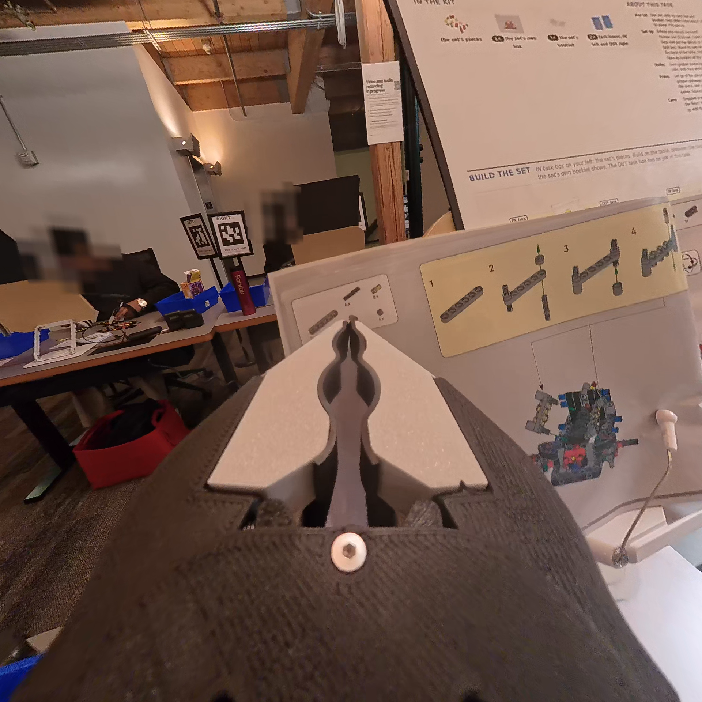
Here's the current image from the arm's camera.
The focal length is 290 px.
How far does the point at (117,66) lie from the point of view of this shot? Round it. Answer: about 302 cm
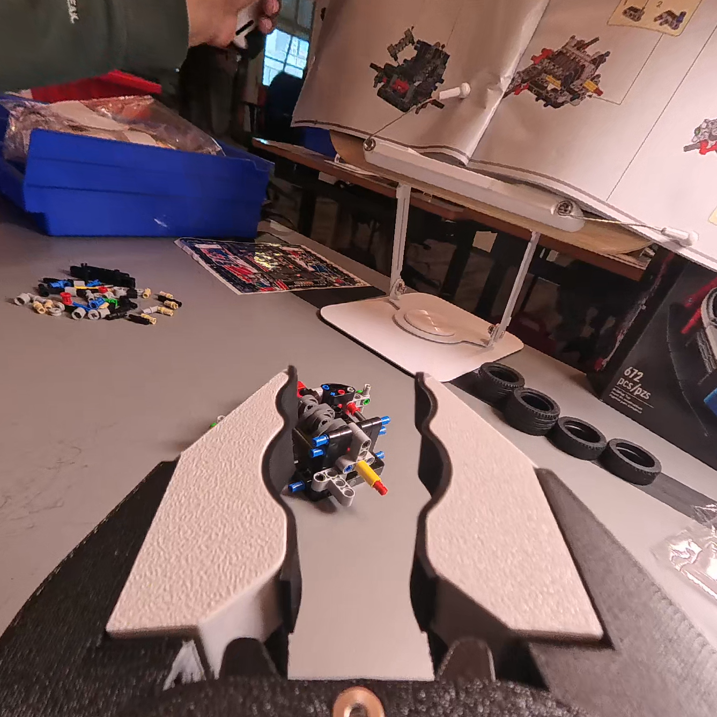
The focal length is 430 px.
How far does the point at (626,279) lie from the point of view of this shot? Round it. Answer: about 154 cm
